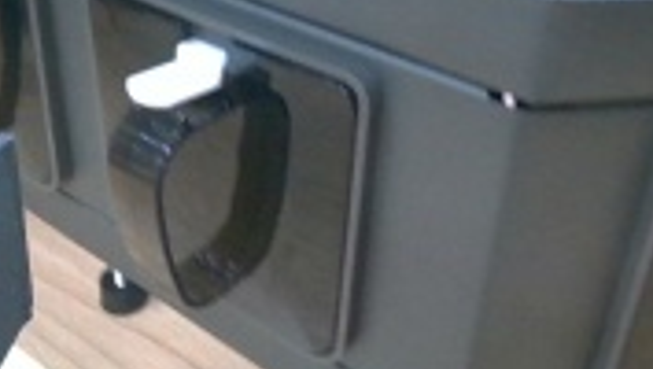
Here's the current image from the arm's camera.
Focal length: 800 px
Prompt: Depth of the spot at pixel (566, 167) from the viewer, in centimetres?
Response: 17 cm from the camera.

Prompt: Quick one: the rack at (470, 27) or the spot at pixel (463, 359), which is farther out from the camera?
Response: It would be the spot at pixel (463, 359).

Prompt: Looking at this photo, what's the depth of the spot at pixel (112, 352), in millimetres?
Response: It's about 305 mm away.

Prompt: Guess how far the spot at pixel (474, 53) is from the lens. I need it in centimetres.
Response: 16 cm from the camera.

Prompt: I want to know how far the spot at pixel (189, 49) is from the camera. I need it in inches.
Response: Estimated at 8 in.

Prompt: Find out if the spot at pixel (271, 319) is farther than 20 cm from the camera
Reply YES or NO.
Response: YES.

